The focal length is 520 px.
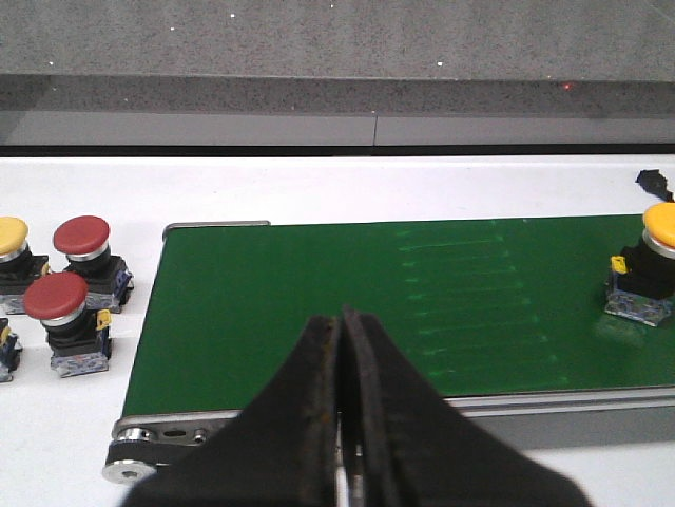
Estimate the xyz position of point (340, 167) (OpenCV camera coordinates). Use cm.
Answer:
(0.2, -6.8, 56.4)

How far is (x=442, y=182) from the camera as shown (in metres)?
0.548

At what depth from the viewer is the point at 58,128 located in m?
0.548

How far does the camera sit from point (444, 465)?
60 mm

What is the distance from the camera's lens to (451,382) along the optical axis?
300 millimetres

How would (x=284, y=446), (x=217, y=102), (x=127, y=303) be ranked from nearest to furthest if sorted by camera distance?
(x=284, y=446)
(x=127, y=303)
(x=217, y=102)

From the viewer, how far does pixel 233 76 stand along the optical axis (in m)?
0.507

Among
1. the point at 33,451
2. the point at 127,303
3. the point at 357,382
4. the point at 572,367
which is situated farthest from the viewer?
the point at 127,303

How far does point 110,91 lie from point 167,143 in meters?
0.077

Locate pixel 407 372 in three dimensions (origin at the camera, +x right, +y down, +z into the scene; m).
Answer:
(0.012, 0.024, 0.087)

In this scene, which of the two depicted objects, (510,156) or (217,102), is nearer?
(217,102)

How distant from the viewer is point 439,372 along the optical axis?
0.305 meters

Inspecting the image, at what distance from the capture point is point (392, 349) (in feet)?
0.317

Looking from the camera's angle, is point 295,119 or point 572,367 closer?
point 572,367

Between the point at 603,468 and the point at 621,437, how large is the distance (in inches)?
0.94

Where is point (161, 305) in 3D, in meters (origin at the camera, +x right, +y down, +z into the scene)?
(-0.114, 0.049, 0.337)

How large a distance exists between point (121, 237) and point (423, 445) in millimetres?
463

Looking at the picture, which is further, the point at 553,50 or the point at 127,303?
the point at 553,50

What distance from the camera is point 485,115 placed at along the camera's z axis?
549mm

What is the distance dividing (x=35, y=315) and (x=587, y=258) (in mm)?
372

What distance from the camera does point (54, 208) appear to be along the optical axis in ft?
1.645

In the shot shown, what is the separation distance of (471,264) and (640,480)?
169mm

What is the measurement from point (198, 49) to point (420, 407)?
1.780 feet
